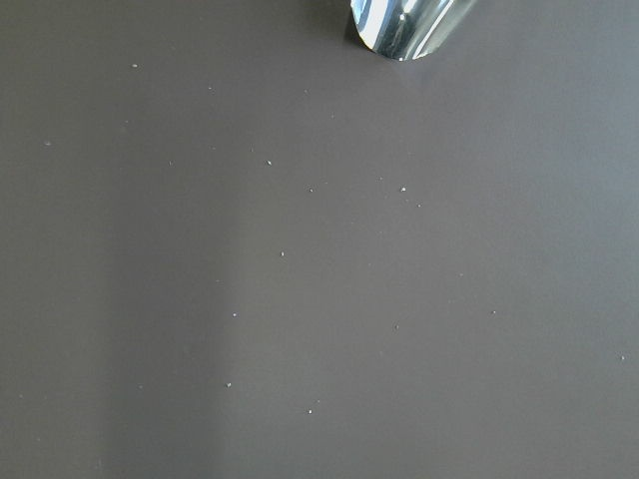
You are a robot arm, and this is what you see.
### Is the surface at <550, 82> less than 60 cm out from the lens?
Yep

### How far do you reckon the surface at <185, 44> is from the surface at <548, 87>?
Approx. 27.1 cm

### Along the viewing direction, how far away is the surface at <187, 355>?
Approx. 36.1 cm

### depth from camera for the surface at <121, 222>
Approx. 34.7 cm

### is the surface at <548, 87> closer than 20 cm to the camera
Nope

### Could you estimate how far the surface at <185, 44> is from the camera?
Approx. 33.4 cm

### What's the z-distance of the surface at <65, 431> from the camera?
Approx. 36.4 cm

